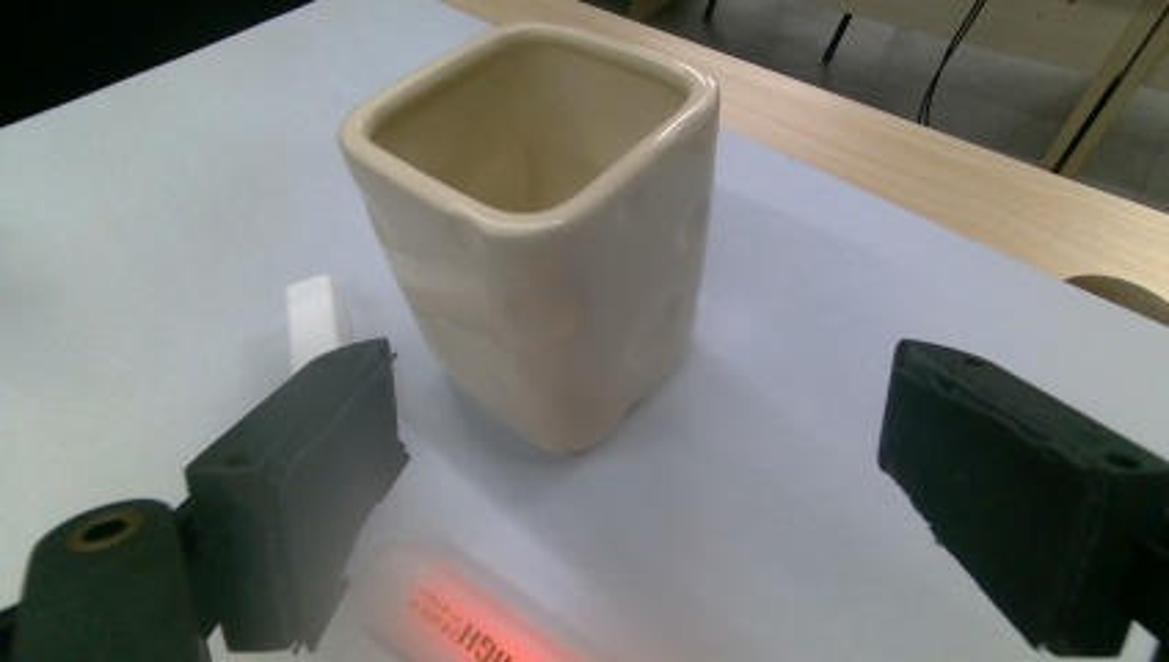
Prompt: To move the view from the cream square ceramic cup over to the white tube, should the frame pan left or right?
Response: left

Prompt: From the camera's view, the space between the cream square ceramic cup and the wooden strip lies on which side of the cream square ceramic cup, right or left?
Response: right

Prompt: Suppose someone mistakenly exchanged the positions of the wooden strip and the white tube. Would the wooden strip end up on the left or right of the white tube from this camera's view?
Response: left

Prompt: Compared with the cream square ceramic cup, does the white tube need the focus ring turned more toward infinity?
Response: yes

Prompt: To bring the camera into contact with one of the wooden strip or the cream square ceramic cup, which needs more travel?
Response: the wooden strip

